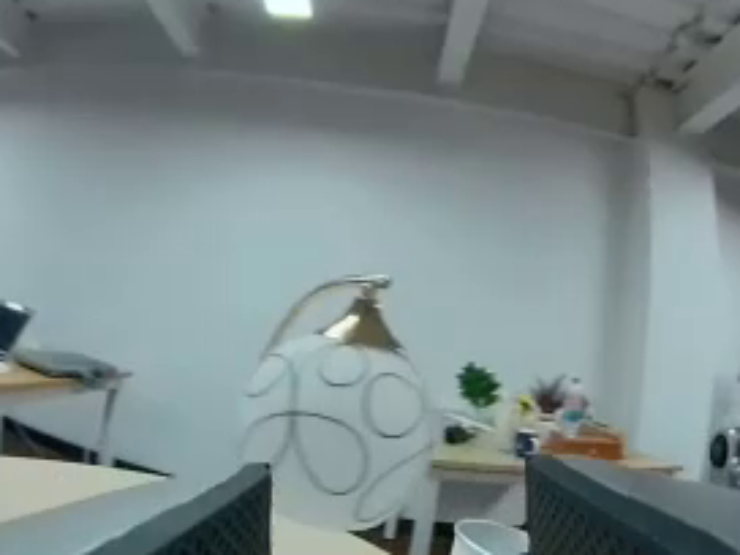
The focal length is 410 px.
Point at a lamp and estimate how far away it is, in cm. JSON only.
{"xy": [338, 420], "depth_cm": 21.7}
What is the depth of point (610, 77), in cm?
264.0
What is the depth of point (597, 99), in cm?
265.4
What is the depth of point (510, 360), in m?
2.367
